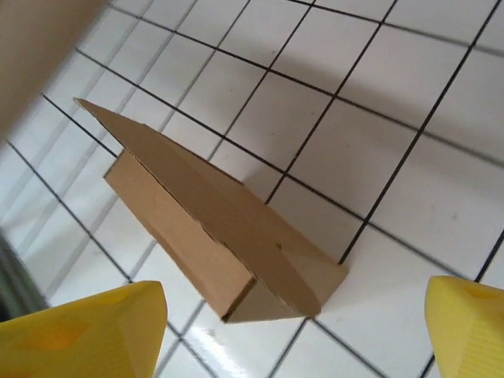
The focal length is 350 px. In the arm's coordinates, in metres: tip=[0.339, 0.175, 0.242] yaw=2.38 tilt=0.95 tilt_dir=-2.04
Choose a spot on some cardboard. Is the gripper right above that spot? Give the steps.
Cardboard: at (227, 239)
Going straight down, the gripper lands at: (398, 316)
Gap right in the picture ≈ -0.045 m
Gap up in the picture ≈ 0.029 m
Picture right, in the arm's axes = (cos(yaw), sin(yaw)) = (cos(2.38), sin(2.38)) = (-0.724, 0.690)
Picture up, in the arm's axes = (-sin(yaw), cos(yaw)) = (-0.690, -0.724)
Move = gap right * picture right + gap up * picture up = -0.045 * (-0.724, 0.690) + 0.029 * (-0.690, -0.724) = (0.013, -0.052) m
Target = tip + move = (0.339, 0.175) + (0.013, -0.052) = (0.352, 0.123) m
Distance to move = sqrt(0.013^2 + (-0.052)^2) = 0.054 m
Lined up (within 0.02 m)? 0.054 >= 0.02, so no
